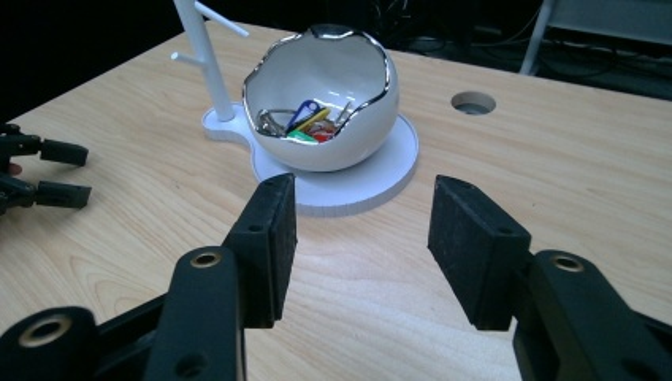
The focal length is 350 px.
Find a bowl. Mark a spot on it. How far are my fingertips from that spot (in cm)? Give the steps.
Where the fingertips would meet: at (362, 210), depth ≈ 11.2 cm
Bowl: at (322, 76), depth ≈ 35.4 cm
Ahead = object depth - fingertip depth = 35.4 - 11.2 = 24.2 cm
Right of the fingertips ≈ -2.2 cm
Down from the fingertips ≈ -12.3 cm
Distance = sqrt(ahead^2 + right^2 + down^2) = sqrt(24.2^2 + (-2.2)^2 + (-12.3)^2) = 27.2 cm
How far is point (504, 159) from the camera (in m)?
0.331
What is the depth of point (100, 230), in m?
0.322
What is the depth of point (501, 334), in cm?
22.2
